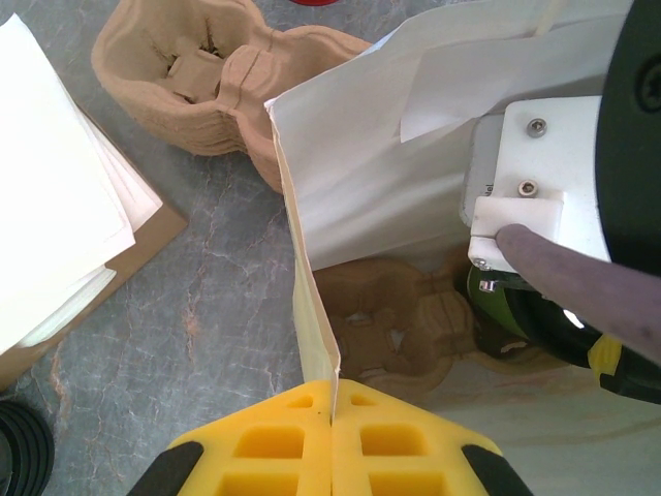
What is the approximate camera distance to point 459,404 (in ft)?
0.969

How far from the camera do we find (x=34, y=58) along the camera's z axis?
12.11 inches

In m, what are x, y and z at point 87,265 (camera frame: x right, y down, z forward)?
(-0.167, 0.011, 0.284)

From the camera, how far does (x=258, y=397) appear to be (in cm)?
32.3

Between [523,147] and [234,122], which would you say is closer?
[523,147]

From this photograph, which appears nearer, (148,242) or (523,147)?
(523,147)

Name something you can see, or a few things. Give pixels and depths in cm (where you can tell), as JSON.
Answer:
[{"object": "white paper bag", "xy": [355, 155]}, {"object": "grey marbled bench", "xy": [207, 310], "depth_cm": 33.6}]

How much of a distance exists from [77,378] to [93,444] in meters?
0.052

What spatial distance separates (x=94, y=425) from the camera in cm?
31.5

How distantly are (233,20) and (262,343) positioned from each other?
0.245 metres

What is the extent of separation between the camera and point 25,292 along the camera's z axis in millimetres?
278

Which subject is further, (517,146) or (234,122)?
(234,122)

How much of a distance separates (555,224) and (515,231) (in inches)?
0.68

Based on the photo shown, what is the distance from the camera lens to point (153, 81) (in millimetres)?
301

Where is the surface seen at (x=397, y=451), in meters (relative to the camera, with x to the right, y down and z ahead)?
(0.013, 0.036, 0.072)

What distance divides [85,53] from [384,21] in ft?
0.946

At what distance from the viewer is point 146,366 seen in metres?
0.325

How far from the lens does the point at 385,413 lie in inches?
2.89
